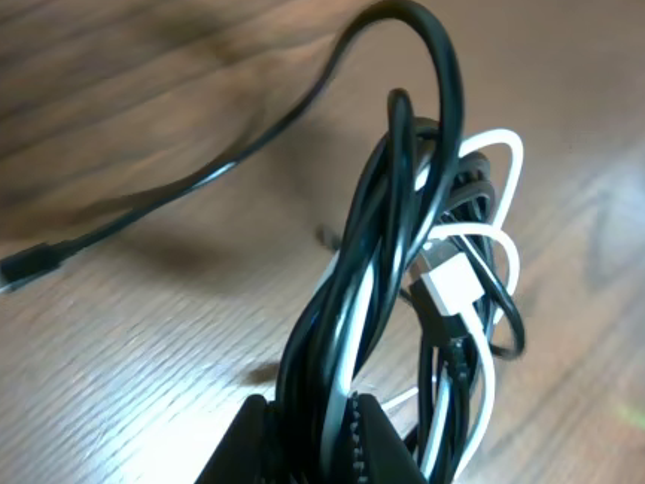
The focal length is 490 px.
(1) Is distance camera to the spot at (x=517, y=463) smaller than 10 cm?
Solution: no
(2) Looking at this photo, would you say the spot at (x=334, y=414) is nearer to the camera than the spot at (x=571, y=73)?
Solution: yes
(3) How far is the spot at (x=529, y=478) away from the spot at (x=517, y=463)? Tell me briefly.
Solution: 1.4 cm
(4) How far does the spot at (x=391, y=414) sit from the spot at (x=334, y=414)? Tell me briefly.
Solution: Just about 17.6 cm.
